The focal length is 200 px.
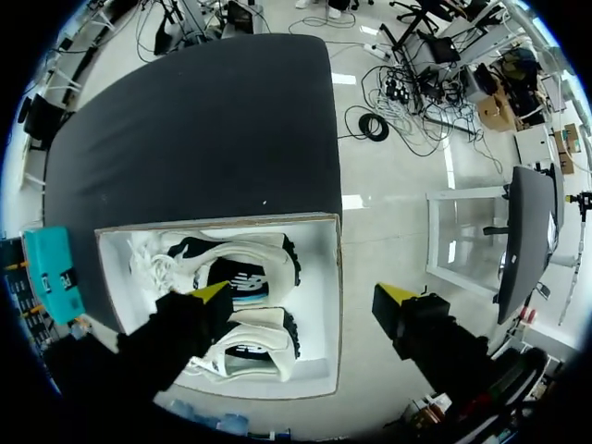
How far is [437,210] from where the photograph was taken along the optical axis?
1091mm

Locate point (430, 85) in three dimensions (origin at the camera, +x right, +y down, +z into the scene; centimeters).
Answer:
(99.2, -100.7, 97.3)

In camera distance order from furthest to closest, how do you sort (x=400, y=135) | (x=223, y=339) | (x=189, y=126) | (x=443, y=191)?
1. (x=400, y=135)
2. (x=443, y=191)
3. (x=189, y=126)
4. (x=223, y=339)

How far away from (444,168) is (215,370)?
1.643 m

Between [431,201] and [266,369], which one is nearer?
[266,369]

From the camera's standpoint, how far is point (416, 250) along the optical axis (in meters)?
1.153

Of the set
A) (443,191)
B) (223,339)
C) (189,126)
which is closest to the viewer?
(223,339)

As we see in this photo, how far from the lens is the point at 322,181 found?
30.1 centimetres

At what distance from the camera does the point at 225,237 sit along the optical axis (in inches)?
11.35

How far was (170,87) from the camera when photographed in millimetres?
271

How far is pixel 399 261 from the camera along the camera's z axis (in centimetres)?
114.6

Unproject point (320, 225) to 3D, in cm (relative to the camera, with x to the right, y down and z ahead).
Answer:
(3.1, 1.2, 30.0)

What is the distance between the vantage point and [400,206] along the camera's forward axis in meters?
1.127

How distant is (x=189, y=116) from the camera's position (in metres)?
0.279

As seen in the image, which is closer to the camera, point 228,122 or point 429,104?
point 228,122

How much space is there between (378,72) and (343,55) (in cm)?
29.1

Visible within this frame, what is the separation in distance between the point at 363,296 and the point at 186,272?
117.2cm

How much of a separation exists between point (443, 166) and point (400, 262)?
79.1 cm

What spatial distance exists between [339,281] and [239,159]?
232mm

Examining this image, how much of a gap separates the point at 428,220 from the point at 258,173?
128.7cm

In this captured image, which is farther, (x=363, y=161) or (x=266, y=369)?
(x=363, y=161)

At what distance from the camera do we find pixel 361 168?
1.096m

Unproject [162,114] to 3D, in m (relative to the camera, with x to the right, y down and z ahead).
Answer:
(-0.274, -0.205, 0.273)
